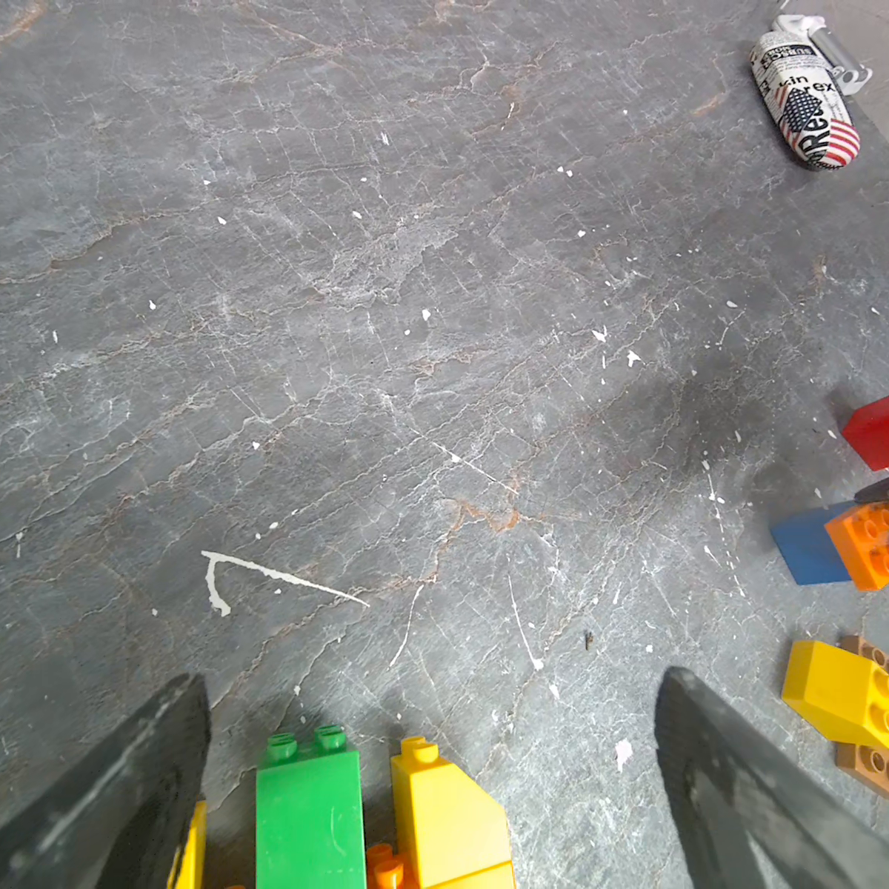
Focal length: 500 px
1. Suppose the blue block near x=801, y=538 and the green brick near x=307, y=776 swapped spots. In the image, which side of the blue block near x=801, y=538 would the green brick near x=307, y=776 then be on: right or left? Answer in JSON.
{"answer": "right"}
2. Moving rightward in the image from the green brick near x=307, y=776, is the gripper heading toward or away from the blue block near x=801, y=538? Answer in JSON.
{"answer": "toward"}
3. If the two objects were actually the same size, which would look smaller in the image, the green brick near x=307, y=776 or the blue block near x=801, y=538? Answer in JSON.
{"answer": "the blue block"}
